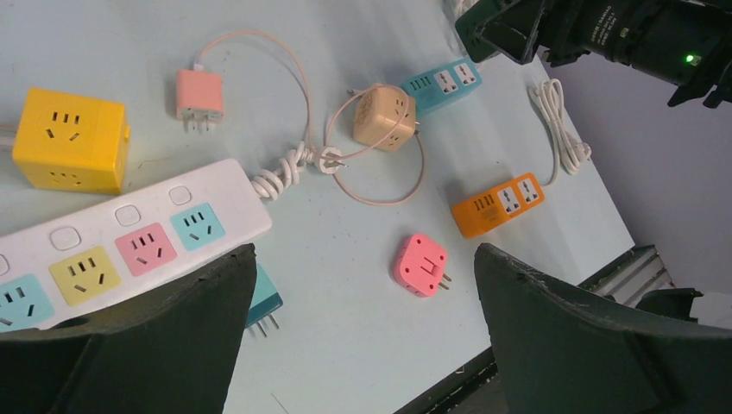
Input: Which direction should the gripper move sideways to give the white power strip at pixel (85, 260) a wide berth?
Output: right
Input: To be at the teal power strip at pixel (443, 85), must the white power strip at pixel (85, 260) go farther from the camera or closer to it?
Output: farther
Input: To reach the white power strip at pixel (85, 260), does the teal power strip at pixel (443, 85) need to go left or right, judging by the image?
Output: left
